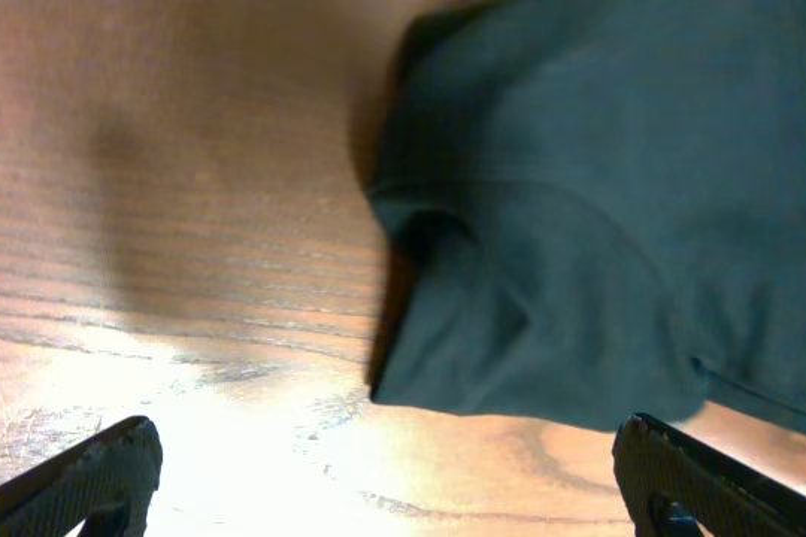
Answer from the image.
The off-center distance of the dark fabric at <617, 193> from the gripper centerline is 0.107m right.
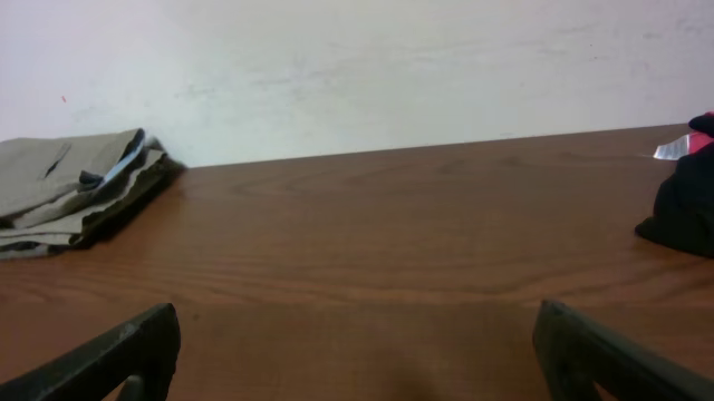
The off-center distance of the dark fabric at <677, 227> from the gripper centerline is 0.286m right.
